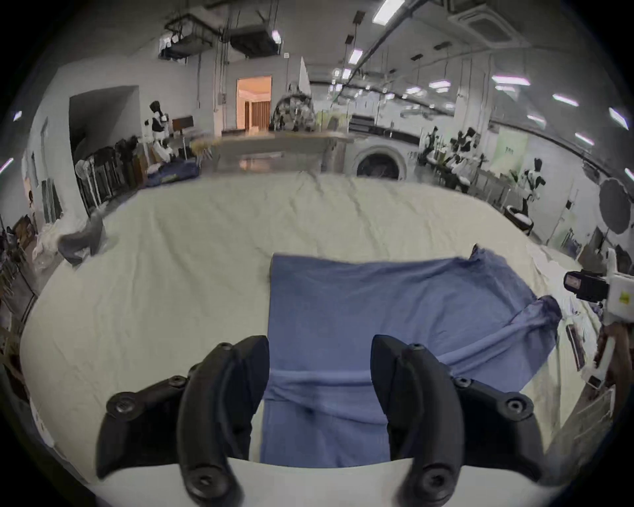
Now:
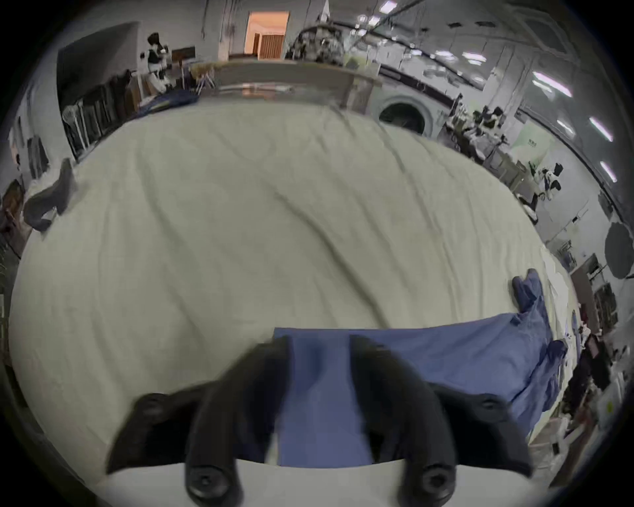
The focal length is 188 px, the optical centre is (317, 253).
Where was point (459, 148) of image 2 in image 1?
[444, 181]
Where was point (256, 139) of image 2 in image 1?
[245, 207]
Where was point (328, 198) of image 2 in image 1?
[293, 245]
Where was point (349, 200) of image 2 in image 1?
[308, 244]
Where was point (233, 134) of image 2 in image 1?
[228, 205]
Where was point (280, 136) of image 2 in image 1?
[263, 204]
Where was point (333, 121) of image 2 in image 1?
[306, 185]
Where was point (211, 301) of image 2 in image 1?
[211, 309]
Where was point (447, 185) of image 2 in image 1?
[405, 218]
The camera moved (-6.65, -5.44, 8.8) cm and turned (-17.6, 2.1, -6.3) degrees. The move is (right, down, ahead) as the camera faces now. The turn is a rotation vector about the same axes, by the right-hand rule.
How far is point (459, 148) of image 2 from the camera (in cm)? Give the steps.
Match in image 1: (444, 181)
Lens distortion: too large to triangulate
Depth by eye ≈ 288.3 cm
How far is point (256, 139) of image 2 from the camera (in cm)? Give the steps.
Match in image 1: (245, 207)
Lens distortion: too large to triangulate
Depth by eye ≈ 30.6 cm
